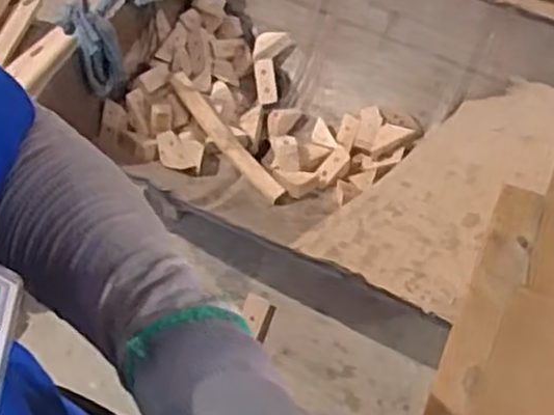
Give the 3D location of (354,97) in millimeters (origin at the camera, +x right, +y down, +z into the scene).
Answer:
(144, -205, 1476)

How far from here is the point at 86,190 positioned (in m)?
0.357

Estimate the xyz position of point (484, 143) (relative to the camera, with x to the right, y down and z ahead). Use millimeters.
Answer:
(322, -99, 1244)

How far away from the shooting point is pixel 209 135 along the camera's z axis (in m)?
1.447

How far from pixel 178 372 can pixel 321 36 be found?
1304mm

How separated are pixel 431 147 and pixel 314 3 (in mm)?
375

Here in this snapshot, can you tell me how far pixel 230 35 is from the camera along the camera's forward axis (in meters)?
1.529

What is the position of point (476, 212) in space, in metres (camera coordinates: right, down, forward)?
(0.279, 0.007, 1.120)

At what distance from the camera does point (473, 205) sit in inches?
44.48

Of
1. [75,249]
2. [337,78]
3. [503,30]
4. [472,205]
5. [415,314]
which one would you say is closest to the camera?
[75,249]

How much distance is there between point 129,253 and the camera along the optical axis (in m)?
0.322

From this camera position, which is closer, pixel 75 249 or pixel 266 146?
pixel 75 249

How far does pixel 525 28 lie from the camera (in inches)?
52.59

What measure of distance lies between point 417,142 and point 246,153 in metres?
0.305

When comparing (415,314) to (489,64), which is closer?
(415,314)

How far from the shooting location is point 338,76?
1509mm

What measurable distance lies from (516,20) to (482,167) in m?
0.310

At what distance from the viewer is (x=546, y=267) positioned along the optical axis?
60.1 centimetres

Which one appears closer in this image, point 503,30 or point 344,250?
point 344,250

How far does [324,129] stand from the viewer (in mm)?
1459

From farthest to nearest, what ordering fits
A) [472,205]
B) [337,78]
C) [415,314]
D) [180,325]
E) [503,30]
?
1. [337,78]
2. [503,30]
3. [472,205]
4. [415,314]
5. [180,325]

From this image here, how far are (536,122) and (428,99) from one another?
25.2 centimetres
